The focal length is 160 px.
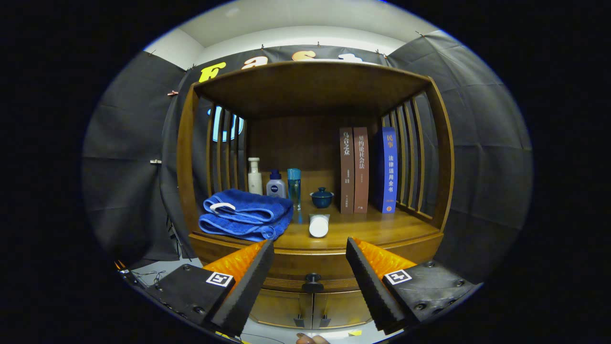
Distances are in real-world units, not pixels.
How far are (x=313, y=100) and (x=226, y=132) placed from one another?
0.941 feet

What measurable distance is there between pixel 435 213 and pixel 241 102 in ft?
1.90

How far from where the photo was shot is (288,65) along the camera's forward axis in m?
0.21

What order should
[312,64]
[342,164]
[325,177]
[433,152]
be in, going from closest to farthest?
[312,64] → [342,164] → [325,177] → [433,152]

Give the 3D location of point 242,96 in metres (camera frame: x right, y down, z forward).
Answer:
(-0.174, -0.246, 0.327)

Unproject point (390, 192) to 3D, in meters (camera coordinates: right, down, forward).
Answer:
(0.220, 0.043, 0.380)

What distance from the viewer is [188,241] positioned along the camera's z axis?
93.0 cm

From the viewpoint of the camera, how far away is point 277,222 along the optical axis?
29.5 cm

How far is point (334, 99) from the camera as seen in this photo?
1.275 ft

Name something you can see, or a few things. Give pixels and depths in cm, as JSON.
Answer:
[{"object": "shut drawer", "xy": [310, 272], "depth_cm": 22.1}, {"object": "folded blue towel", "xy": [246, 215], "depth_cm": 27.4}, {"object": "counter", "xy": [382, 230], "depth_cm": 28.4}, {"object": "white tube", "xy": [319, 225], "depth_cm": 27.6}]

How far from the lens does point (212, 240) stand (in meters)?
0.24

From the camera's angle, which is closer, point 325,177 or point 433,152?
point 325,177

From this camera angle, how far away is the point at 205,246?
229mm

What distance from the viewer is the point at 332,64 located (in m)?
0.21

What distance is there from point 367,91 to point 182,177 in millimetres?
478

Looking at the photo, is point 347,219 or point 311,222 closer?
point 311,222

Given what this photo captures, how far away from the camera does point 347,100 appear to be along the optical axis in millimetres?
387

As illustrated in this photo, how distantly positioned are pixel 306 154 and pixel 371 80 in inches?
14.62
